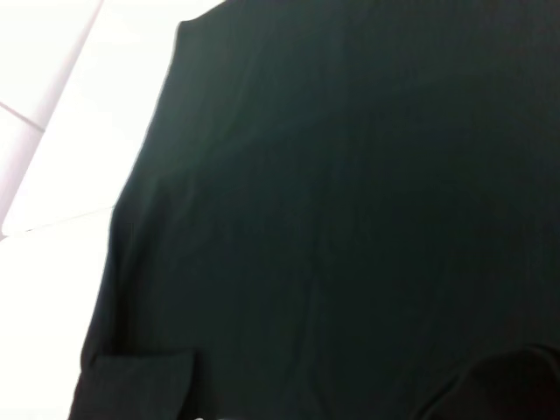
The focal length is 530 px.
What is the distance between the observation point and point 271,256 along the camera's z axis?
35.0 centimetres

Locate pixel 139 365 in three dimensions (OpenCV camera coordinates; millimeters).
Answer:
(-102, 108, 375)

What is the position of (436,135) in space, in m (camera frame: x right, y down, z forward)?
(0.089, -0.045, 0.314)

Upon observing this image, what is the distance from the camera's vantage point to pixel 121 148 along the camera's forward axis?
22.89 inches

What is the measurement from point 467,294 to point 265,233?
5.99 inches

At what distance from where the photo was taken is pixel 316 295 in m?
0.311

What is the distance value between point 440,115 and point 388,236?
8.2 cm

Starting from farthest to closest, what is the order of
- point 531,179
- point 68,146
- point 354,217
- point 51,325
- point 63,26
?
1. point 63,26
2. point 68,146
3. point 51,325
4. point 354,217
5. point 531,179

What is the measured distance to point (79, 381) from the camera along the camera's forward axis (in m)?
0.403

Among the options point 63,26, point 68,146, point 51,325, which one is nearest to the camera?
point 51,325

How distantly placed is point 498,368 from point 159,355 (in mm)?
232

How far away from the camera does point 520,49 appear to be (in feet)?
1.003

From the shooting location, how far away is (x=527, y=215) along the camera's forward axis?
10.04 inches

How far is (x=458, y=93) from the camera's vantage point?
319 mm

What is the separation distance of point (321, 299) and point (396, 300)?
48 mm

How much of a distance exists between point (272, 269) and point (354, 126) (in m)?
0.113

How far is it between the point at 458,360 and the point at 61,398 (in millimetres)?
328

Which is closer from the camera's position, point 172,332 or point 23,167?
point 172,332

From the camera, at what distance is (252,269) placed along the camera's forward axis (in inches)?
14.02

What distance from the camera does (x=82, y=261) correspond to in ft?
1.688

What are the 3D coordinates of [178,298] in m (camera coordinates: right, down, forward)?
(-0.079, 0.065, 0.391)

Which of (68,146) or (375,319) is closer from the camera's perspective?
(375,319)

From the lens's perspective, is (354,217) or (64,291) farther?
(64,291)
